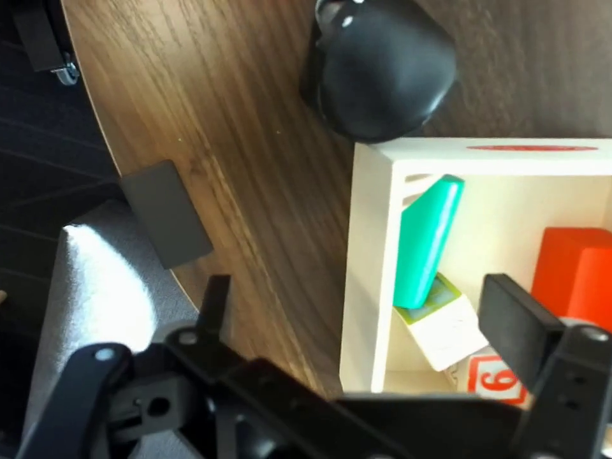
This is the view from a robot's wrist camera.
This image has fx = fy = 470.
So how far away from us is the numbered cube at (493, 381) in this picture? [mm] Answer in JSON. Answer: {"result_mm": 217}
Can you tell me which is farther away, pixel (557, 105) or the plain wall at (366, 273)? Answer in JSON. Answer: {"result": "pixel (557, 105)"}
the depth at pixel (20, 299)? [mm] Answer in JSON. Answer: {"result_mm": 1251}
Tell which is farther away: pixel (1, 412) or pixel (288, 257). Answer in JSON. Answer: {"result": "pixel (1, 412)"}
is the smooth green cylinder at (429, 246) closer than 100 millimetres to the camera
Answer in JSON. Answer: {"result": false}
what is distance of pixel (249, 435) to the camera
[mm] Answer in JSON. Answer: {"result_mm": 92}
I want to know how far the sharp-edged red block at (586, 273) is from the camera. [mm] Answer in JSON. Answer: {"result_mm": 218}
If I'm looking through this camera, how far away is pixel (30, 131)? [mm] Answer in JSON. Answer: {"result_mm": 1121}
